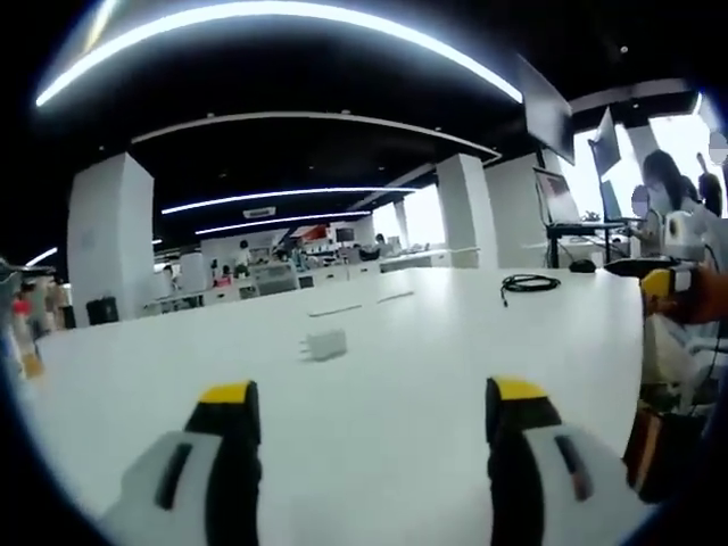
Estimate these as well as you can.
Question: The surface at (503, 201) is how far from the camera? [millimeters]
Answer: 4451 mm

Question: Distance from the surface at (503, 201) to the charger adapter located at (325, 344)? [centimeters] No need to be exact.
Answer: 533 cm

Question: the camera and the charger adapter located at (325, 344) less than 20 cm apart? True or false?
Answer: False

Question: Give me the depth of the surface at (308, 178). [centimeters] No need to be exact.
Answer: 459 cm

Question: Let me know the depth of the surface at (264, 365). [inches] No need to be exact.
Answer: 12 in

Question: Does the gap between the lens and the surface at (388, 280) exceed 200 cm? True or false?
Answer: False

